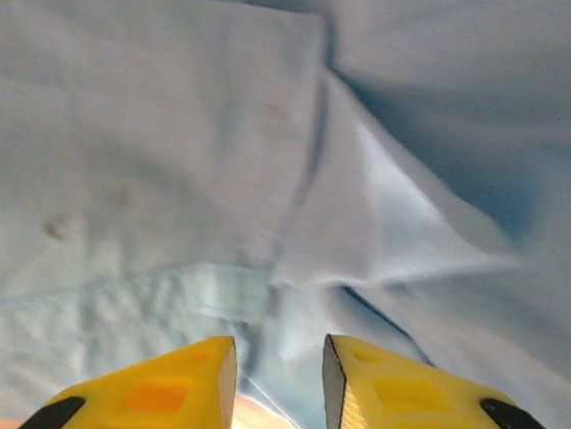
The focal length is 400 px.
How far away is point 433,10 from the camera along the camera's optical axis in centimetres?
12.1

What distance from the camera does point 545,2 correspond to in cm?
10.6

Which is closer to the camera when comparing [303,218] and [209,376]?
[209,376]

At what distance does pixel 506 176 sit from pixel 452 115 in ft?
0.086

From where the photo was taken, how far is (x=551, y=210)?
0.125 m

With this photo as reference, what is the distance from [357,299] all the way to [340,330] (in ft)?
0.060

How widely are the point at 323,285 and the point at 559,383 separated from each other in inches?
3.92

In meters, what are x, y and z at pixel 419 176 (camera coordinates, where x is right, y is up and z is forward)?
(0.047, 0.013, 0.142)

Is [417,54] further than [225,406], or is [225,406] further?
[417,54]

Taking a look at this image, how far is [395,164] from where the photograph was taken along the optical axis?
0.146 m

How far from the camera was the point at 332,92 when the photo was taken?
15.4 centimetres

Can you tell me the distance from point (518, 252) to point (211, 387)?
11.7 centimetres

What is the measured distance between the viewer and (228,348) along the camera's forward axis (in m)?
0.083

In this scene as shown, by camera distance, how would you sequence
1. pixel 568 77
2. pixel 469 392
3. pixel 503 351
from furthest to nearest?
pixel 503 351 → pixel 568 77 → pixel 469 392

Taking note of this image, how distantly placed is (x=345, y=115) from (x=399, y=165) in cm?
2.9

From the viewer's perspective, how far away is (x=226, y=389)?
3.22 inches

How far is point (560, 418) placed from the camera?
157 mm

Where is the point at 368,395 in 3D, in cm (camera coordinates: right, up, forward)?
(1.4, -3.0, 6.6)

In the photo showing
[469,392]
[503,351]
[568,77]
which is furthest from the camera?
[503,351]

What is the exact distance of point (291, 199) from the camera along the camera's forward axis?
185 mm

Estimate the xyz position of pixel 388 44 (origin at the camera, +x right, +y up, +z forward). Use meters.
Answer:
(0.035, 0.057, 0.133)
